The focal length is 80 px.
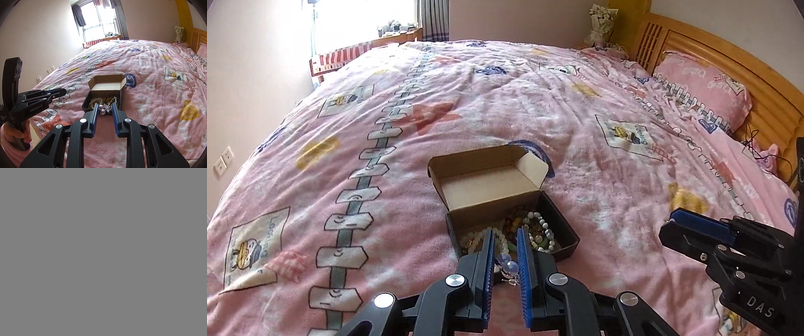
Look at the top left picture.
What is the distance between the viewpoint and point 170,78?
13.75 inches

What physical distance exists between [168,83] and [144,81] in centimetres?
14.0

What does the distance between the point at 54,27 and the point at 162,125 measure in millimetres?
2271

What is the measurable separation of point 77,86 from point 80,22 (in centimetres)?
264.4

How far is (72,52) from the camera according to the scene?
6.313 feet

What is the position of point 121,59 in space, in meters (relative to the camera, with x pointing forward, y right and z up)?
(0.639, 0.145, 0.217)

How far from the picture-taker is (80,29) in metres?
2.440

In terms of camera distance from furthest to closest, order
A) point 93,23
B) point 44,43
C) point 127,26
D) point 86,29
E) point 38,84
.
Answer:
point 86,29, point 93,23, point 127,26, point 44,43, point 38,84

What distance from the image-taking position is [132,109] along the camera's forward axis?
283 mm

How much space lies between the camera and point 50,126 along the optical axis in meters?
0.263

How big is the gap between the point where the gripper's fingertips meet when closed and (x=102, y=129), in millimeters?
167

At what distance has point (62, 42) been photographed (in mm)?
1575

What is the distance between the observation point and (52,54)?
4.614 feet

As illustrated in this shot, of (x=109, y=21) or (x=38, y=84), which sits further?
(x=109, y=21)

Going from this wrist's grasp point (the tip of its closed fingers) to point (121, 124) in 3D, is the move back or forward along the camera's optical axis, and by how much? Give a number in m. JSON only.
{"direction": "back", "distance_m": 0.053}

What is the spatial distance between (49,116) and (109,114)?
12.24 inches

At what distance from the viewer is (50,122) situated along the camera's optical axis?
0.272 meters

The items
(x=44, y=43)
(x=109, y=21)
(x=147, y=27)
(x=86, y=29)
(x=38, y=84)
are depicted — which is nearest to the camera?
(x=38, y=84)

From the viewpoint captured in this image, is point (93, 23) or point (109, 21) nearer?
point (109, 21)

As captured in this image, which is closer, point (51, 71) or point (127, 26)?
point (51, 71)

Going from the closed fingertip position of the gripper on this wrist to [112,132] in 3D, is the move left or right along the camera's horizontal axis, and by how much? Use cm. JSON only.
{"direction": "right", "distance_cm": 2.8}

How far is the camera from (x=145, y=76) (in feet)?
1.349

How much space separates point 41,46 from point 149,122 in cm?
193.2

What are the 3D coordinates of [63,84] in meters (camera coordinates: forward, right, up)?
(0.514, -0.288, 0.009)

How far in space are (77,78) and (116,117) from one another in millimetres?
495

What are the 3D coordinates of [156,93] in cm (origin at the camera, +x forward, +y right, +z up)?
(31.4, 24.5, -3.8)

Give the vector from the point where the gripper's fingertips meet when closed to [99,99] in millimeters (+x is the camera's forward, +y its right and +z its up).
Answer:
(220, -23, -27)
